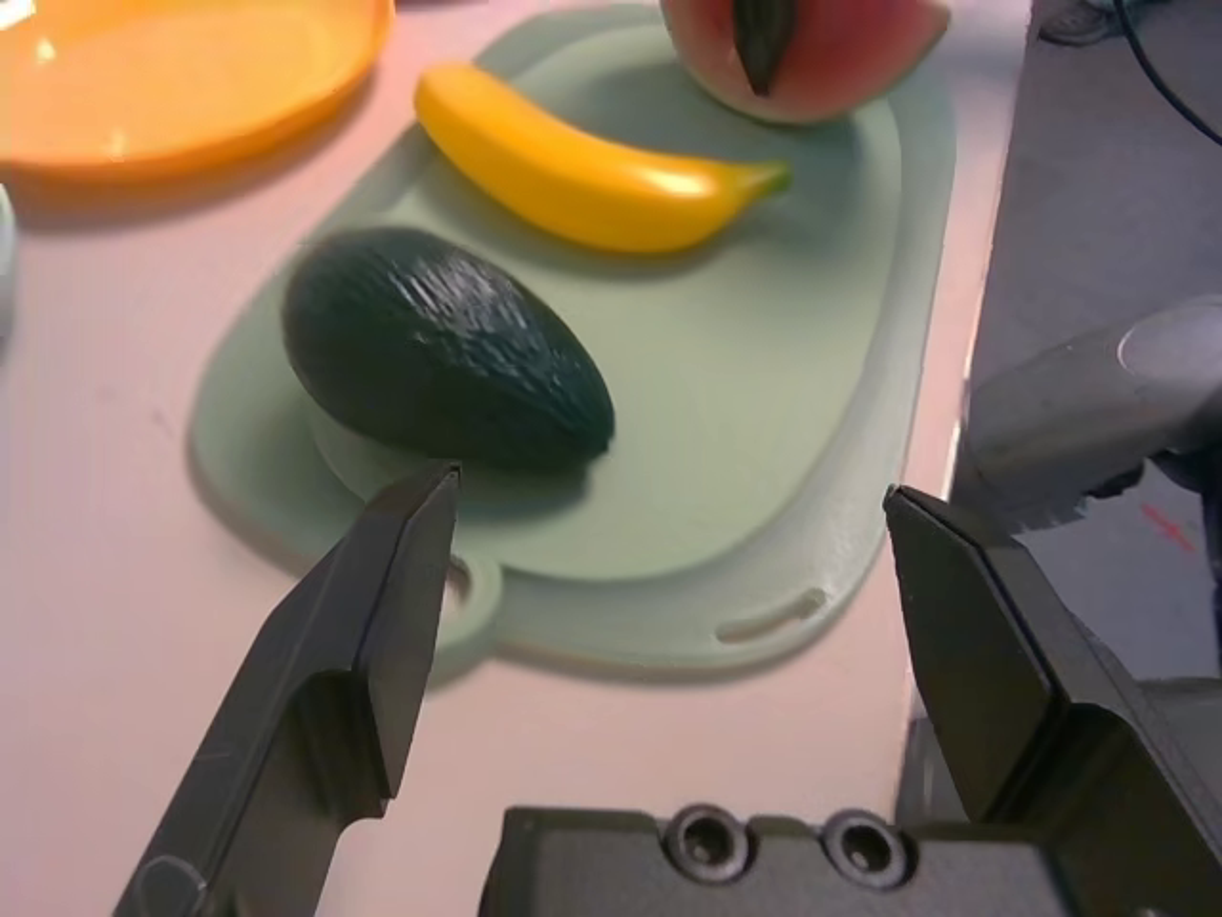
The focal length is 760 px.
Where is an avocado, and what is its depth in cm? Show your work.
Pixel: (451, 352)
Opposite edges: (288, 279), (609, 440)
Apparent span = sqrt((609 - 288)^2 + (440 - 279)^2) = 359 px
True span ≈ 9.1 cm
Distance from the camera = focal length * true span / apparent span = 760 * 9.1 / 359 = 19.3 cm
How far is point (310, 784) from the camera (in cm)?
8.0
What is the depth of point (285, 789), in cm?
7.4
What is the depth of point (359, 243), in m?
0.189
